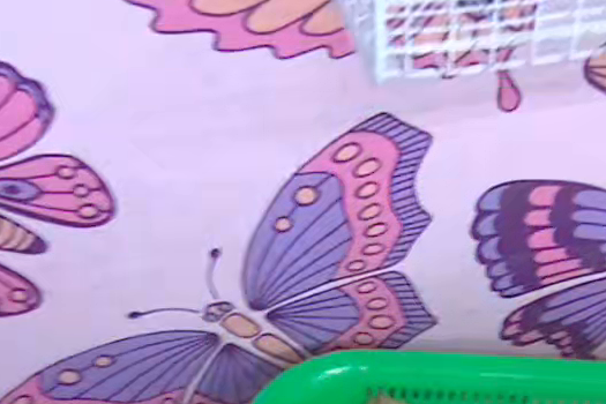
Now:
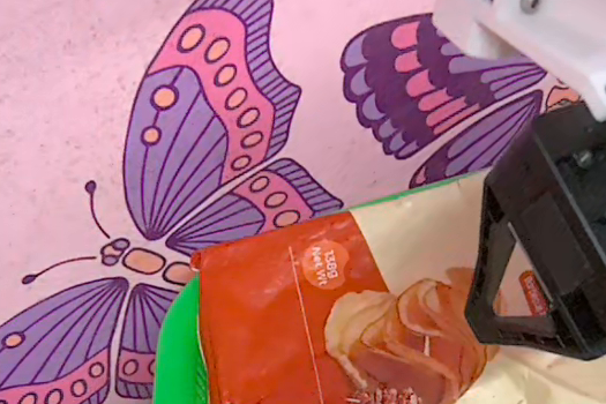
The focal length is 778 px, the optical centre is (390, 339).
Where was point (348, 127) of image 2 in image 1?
[464, 259]
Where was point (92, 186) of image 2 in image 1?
[216, 253]
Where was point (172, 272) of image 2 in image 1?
[263, 342]
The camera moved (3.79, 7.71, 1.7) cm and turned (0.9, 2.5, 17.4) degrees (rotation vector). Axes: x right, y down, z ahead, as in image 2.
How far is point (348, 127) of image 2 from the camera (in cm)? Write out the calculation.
Match in image 1: (464, 259)
Lens distortion: small, but non-square pixels can throw off triangulation
Estimated depth ≈ 50.0 cm
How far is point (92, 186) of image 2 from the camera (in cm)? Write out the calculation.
Match in image 1: (216, 253)
Lens distortion: small, but non-square pixels can throw off triangulation
Estimated depth ≈ 44.7 cm
